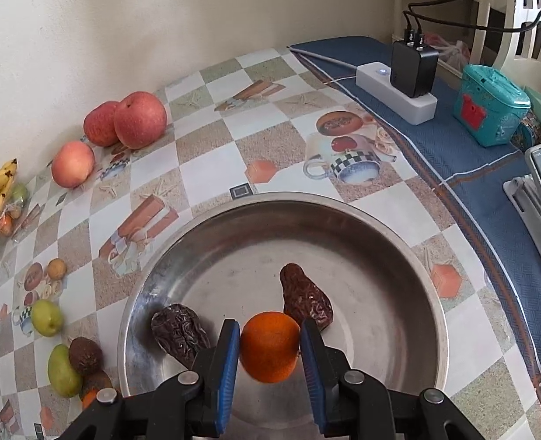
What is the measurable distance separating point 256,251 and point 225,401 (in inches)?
5.94

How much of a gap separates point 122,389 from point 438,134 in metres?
0.394

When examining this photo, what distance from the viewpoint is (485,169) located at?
0.740ft

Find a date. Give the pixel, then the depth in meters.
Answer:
(306, 299), 0.161 meters

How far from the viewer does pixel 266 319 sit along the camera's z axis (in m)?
0.119

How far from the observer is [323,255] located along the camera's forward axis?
20.4 cm

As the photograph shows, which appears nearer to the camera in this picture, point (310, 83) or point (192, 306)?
point (192, 306)

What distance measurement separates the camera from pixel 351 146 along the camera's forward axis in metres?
0.254

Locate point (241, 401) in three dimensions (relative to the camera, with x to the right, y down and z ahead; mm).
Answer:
(-20, 127, 158)

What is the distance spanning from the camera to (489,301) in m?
0.157

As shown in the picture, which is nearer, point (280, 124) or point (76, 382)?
point (76, 382)

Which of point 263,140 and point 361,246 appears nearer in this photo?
point 361,246

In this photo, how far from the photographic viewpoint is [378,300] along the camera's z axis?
0.582 feet

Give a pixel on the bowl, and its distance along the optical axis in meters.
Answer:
(399, 264), 0.166 meters

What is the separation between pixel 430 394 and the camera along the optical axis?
0.059 m

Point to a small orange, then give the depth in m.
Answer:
(270, 347), 0.109 m

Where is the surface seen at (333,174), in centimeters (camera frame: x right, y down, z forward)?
(5.9, -4.3, 24.4)

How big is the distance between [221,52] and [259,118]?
22.7cm

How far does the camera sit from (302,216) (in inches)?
8.08

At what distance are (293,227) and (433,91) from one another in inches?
12.54
